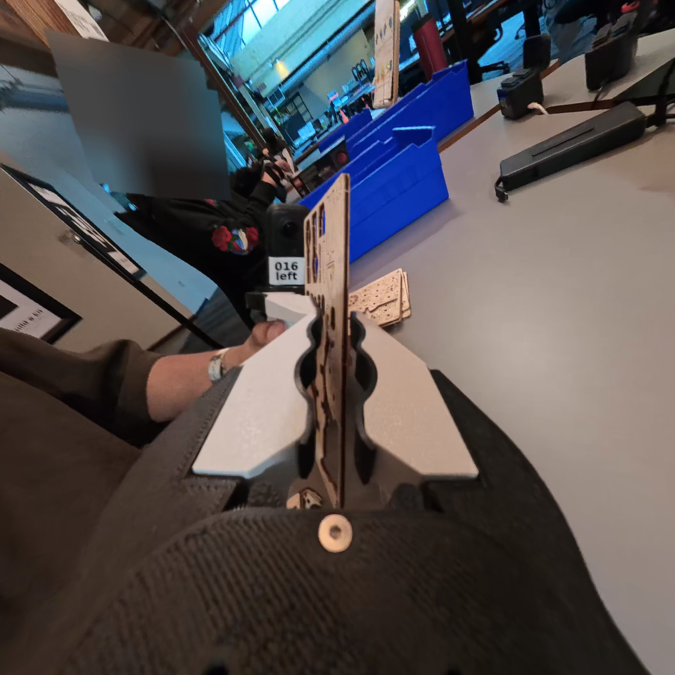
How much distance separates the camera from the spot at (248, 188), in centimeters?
110.0 centimeters

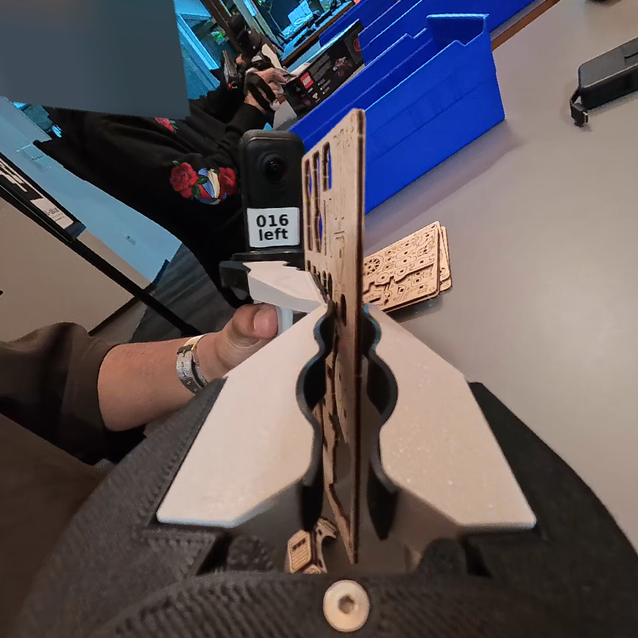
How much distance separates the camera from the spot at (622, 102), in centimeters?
32.8 centimeters

